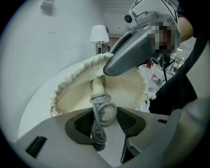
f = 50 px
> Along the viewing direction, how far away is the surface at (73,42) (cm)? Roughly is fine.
37 cm
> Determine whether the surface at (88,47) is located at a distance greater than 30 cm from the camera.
yep
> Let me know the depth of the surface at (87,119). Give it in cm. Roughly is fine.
6 cm
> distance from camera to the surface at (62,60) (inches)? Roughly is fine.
12 in
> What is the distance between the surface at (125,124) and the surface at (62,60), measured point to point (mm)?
535 mm
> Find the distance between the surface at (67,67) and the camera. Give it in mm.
359 mm
